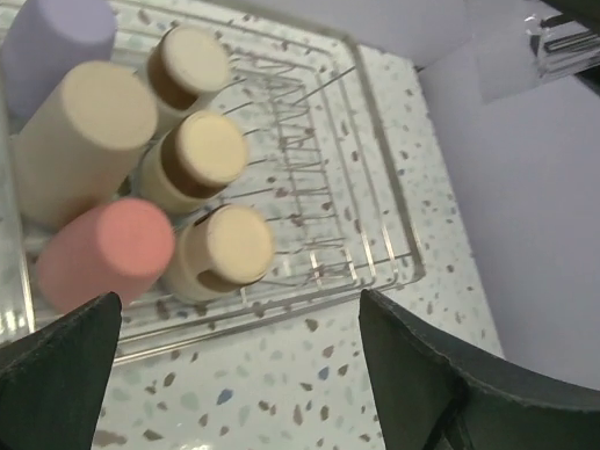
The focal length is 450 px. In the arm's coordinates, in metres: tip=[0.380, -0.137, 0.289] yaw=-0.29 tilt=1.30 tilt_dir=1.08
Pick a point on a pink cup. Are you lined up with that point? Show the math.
Pink cup: at (115, 248)
Where the gripper would land if lowered straight down: (51, 362)
Error right in the image ≈ -0.001 m
Error up in the image ≈ 0.057 m
Image right, in the arm's axes = (cos(yaw), sin(yaw)) = (cos(-0.29), sin(-0.29)) = (0.958, -0.286)
Image up, in the arm's axes = (-sin(yaw), cos(yaw)) = (0.286, 0.958)
Move = error right * image right + error up * image up = -0.001 * (0.958, -0.286) + 0.057 * (0.286, 0.958) = (0.015, 0.055) m
New position = tip + move = (0.380, -0.137) + (0.015, 0.055) = (0.395, -0.082) m
Length of the move = sqrt(0.015^2 + 0.055^2) = 0.057 m
Lined up (within 0.02 m)? 0.057 >= 0.02, so no
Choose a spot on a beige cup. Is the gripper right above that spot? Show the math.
Beige cup: at (224, 254)
Where the gripper would land if lowered straight down: (51, 362)
Error right in the image ≈ 0.087 m
Error up in the image ≈ 0.076 m
Image right, in the arm's axes = (cos(yaw), sin(yaw)) = (cos(-0.29), sin(-0.29)) = (0.958, -0.286)
Image up, in the arm's axes = (-sin(yaw), cos(yaw)) = (0.286, 0.958)
Move = error right * image right + error up * image up = 0.087 * (0.958, -0.286) + 0.076 * (0.286, 0.958) = (0.105, 0.048) m
New position = tip + move = (0.380, -0.137) + (0.105, 0.048) = (0.485, -0.089) m
Length of the move = sqrt(0.105^2 + 0.048^2) = 0.115 m
Lined up (within 0.02 m)? 0.115 >= 0.02, so no
